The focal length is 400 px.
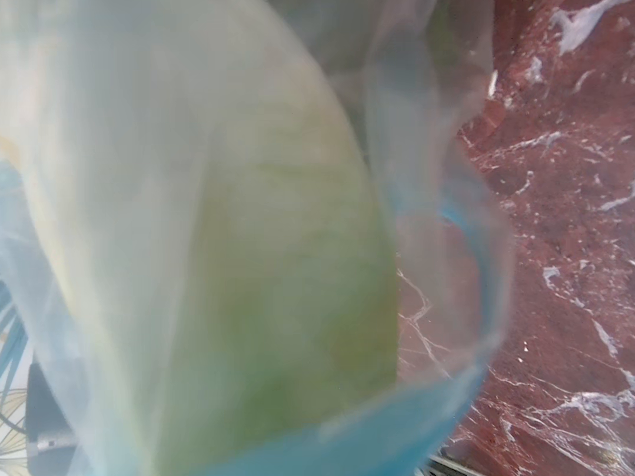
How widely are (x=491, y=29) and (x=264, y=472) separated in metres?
0.176

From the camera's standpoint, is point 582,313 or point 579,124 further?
point 582,313

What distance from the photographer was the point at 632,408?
0.258 metres

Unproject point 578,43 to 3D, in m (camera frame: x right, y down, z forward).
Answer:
(0.091, -0.065, 0.157)

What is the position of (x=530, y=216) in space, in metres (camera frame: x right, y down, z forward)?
(0.104, -0.010, 0.220)

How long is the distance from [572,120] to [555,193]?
3.6 cm

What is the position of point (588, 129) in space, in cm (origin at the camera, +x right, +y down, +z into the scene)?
(10.4, -4.0, 17.4)

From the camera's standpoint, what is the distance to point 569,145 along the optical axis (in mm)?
183

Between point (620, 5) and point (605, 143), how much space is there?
0.048 m

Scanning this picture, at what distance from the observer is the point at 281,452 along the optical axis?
0.068 metres

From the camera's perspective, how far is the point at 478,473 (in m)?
0.498

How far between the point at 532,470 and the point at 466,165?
309mm

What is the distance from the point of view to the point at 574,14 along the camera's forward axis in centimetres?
15.2

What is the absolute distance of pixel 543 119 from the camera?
0.601 ft

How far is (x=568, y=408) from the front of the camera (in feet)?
0.984

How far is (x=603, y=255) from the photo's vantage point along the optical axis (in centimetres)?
20.6

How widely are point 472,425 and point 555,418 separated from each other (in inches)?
4.83

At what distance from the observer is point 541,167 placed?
0.650 ft

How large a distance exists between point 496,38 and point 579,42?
2.9 centimetres
